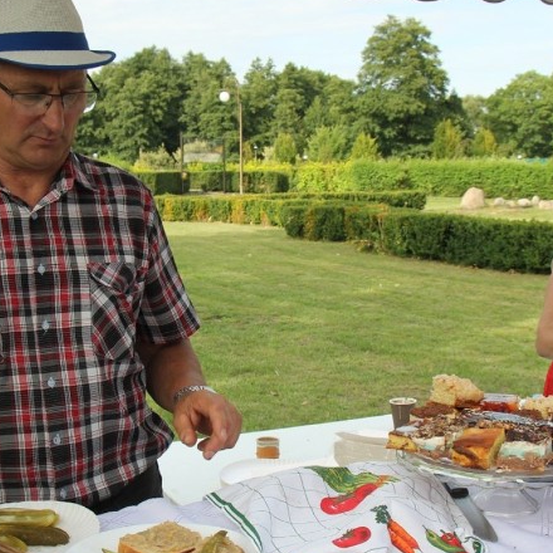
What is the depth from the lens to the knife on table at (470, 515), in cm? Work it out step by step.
Edges: (454, 485), (490, 541)
Real span across the line of sight ≈ 13.5 cm
Apparent span = √((490 − 454)² + (541 − 485)²) = 67 px
Focal length ≈ 850 px
Depth = focal length × real span / apparent span = 850 × 13.5 / 67 = 171.3 cm
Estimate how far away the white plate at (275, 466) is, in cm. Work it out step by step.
Edges: (218, 478), (332, 457)
Real span across the line of sight ≈ 34.3 cm
Apparent span = √((332 − 218)² + (478 − 457)²) = 116 px
Depth = focal length × real span / apparent span = 850 × 34.3 / 116 = 251.3 cm
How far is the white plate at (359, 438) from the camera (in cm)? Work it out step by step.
Edges: (336, 436), (387, 438)
Real span across the line of sight ≈ 15.4 cm
Apparent span = √((387 − 336)² + (438 − 436)²) = 51 px
Depth = focal length × real span / apparent span = 850 × 15.4 / 51 = 256.7 cm
